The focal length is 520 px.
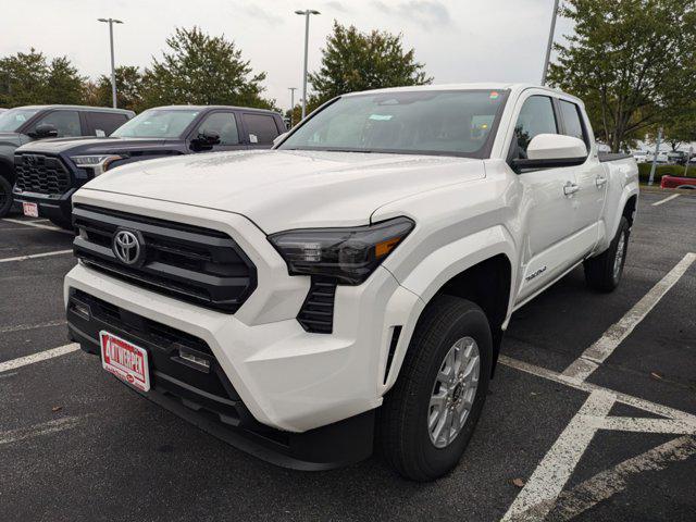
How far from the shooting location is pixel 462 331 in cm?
214

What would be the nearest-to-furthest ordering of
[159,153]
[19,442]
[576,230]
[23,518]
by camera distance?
[23,518], [19,442], [576,230], [159,153]

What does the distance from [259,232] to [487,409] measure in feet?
6.09

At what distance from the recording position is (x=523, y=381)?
10.8 feet

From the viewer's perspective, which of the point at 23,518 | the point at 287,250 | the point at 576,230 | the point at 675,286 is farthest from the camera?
the point at 675,286

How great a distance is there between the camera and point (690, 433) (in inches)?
108

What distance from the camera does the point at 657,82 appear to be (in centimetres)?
1923

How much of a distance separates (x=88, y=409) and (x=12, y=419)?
357 mm

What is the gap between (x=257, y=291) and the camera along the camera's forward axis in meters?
1.70

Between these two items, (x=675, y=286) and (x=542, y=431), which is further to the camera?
(x=675, y=286)

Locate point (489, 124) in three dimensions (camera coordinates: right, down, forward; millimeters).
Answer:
(787, -757, 2902)

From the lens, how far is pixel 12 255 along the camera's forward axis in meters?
6.20

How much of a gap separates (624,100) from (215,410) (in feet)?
74.7

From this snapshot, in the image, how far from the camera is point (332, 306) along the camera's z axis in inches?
67.7

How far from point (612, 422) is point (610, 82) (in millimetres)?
20422

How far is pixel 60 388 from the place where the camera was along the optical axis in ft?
10.0

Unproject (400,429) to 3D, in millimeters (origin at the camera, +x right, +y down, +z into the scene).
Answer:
(197, 628, 1956)

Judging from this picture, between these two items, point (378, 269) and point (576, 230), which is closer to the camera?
point (378, 269)

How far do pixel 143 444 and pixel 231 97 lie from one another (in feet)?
94.6

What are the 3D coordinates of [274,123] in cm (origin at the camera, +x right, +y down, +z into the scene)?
(-120, -225, 855)

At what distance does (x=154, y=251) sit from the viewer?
78.5 inches

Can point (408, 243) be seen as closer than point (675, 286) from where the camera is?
Yes

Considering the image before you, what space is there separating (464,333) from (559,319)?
8.78 ft
